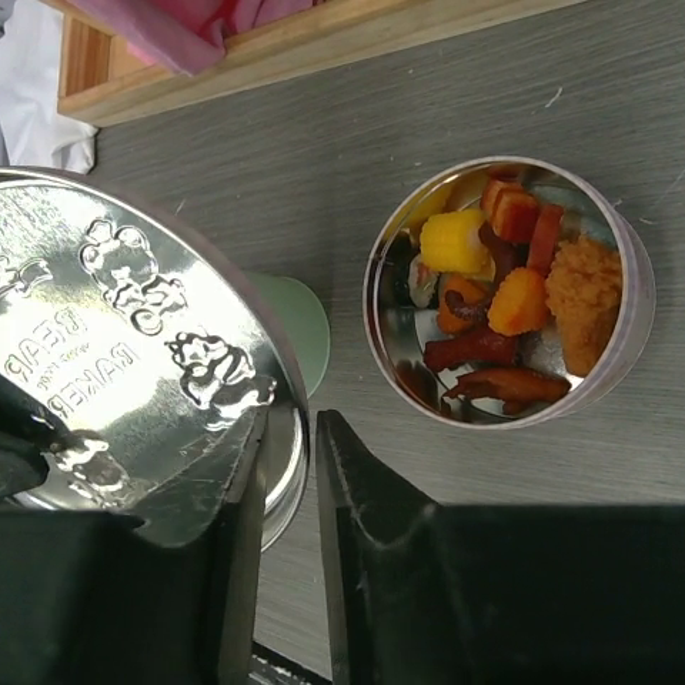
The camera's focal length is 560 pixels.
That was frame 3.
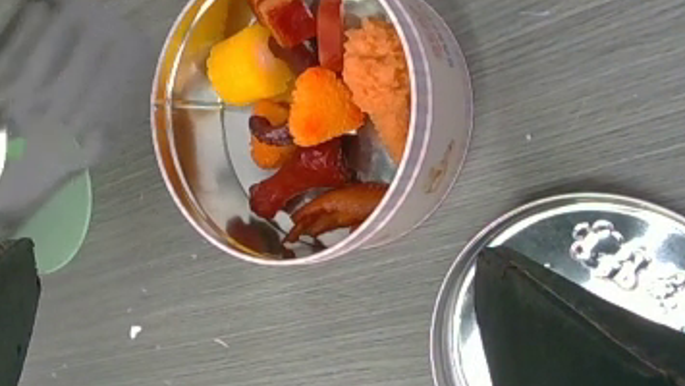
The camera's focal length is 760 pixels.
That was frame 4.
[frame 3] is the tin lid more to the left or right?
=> Left
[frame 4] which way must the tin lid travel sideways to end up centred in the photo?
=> Left
